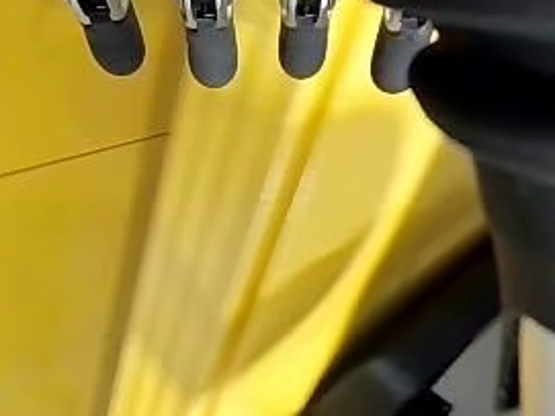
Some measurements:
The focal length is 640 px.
Ranking point (7, 251) and point (416, 74) by depth, the farther comes out as point (7, 251).
Looking through the camera, point (134, 52) is about 0.15 m away.
The photo places point (506, 35) at a depth of 0.06 m.
The camera sees point (484, 154) at a depth of 0.07 m.
From where the picture was taken, point (525, 181) is about 0.07 m away.
In camera coordinates, point (11, 365) has a depth of 0.63 m.
